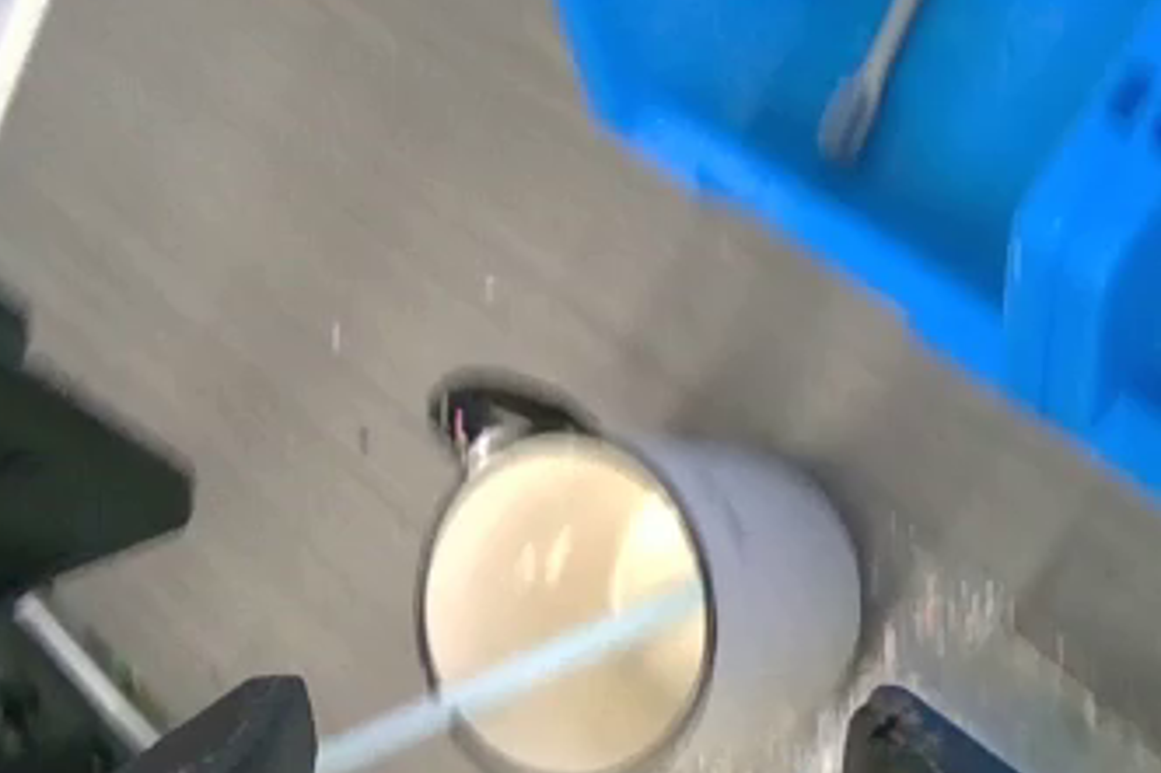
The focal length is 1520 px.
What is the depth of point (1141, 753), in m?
0.391
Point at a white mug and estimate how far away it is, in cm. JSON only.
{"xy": [589, 519], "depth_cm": 37.6}
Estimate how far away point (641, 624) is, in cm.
36.2
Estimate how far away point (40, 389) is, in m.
0.225
